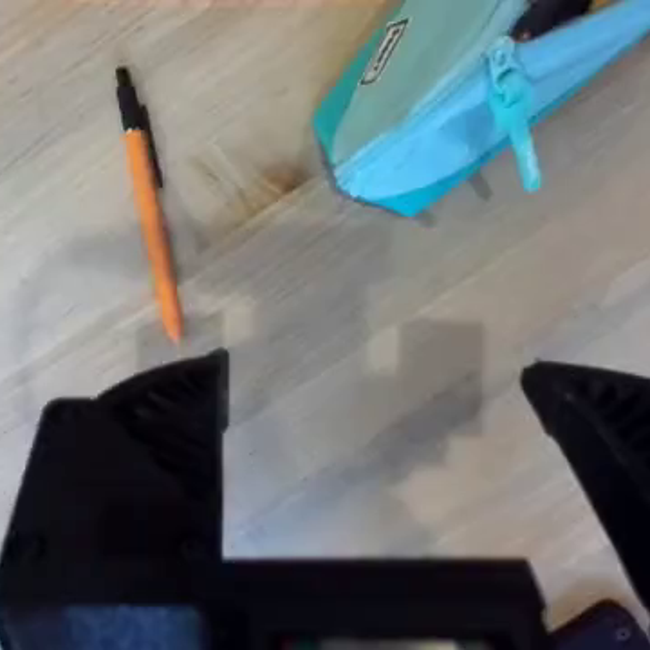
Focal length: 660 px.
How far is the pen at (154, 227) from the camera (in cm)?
34.9
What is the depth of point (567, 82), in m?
0.317
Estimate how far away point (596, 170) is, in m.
0.360
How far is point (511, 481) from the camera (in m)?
0.365
